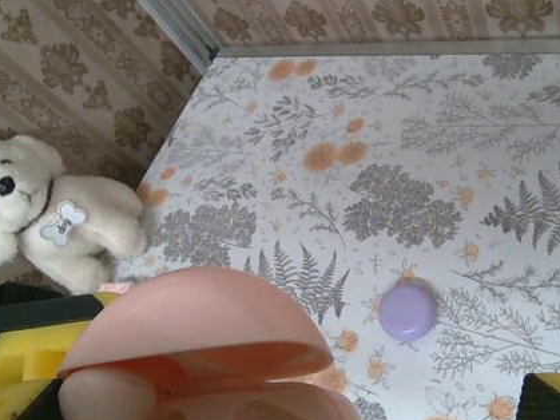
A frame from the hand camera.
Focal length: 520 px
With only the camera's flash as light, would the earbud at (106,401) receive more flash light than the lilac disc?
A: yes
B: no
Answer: A
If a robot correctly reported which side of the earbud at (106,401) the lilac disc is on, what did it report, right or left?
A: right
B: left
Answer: A
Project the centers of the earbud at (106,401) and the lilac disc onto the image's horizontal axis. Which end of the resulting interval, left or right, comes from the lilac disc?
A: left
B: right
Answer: B
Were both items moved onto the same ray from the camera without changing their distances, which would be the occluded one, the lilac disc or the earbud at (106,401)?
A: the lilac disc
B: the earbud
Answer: A
